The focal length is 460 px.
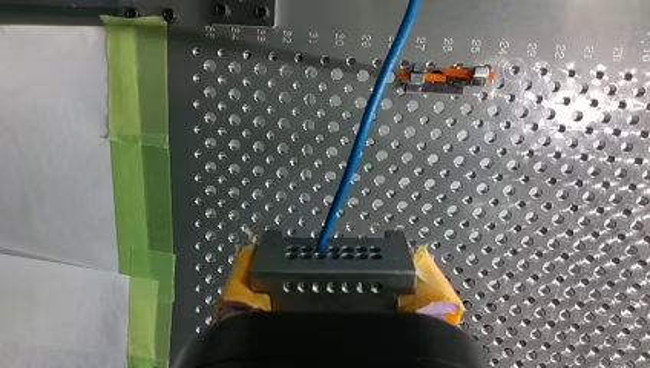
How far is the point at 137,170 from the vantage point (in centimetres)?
38.8

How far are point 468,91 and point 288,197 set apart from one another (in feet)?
0.532

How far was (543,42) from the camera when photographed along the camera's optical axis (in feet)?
1.096

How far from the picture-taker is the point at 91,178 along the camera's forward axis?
0.395 meters

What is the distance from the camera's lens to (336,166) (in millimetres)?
371

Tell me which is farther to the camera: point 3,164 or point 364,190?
point 3,164

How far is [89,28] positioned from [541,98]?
1.154 ft

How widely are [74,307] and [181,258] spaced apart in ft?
0.397

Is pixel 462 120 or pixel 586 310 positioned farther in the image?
pixel 586 310

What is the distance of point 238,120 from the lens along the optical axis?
0.370 meters

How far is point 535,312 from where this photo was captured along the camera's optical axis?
0.385 meters

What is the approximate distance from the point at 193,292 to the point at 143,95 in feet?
0.567

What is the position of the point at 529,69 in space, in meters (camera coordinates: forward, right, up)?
(0.340, 0.148, 0.093)

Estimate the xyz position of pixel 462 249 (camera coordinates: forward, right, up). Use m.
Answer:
(0.380, 0.111, -0.043)

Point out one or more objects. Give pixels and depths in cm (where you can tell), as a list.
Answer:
- thin blue cable (361, 138)
- dark grey rectangular connector block (330, 259)
- perforated metal counter (537, 230): 36.8 cm

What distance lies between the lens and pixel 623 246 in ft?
1.195

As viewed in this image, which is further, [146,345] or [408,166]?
[146,345]

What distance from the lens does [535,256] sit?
37.3 cm
